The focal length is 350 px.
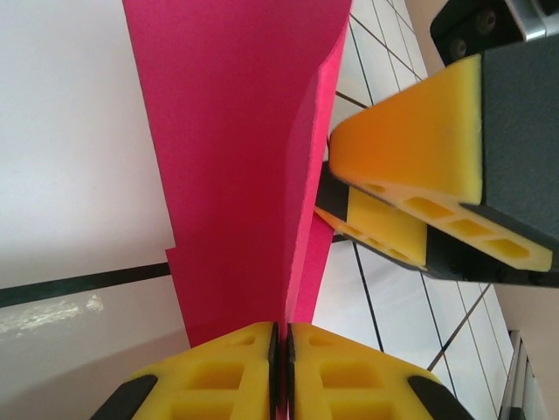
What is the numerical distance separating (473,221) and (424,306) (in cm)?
20.2

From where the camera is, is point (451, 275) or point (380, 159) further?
point (451, 275)

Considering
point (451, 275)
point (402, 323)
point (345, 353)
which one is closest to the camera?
point (345, 353)

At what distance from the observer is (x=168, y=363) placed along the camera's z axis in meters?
0.07

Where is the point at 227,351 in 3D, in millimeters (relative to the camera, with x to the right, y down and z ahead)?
(-11, 29, 73)

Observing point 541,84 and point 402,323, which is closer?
point 541,84

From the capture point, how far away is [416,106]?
0.09 m

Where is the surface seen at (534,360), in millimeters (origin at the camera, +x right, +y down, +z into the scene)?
(413, 237, 550)

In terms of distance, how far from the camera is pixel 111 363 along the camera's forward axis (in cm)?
8.6

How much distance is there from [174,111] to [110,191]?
0.122 ft

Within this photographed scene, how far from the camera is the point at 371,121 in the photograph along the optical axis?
94mm

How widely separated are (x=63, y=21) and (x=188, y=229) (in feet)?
0.23

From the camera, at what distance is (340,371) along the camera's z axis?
70 mm

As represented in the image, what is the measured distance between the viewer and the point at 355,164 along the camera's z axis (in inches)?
3.75

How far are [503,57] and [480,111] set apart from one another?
14 mm

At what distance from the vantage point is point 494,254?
95mm

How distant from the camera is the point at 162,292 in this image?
102mm

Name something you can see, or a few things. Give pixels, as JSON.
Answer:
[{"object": "pink paper", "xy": [236, 158]}]
